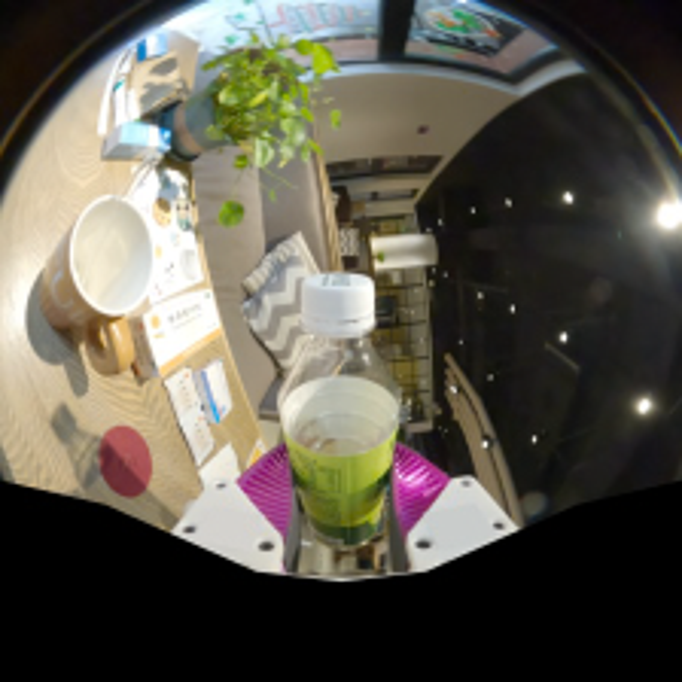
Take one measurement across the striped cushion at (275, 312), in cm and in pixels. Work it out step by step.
Physical size ≈ 42.7 cm
Endpoints: (274, 354), (278, 259)
Apparent size = √((278 - 274)² + (354 - 259)²) = 95 px
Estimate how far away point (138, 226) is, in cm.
14.6
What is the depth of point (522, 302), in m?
2.634
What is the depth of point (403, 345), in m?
6.637
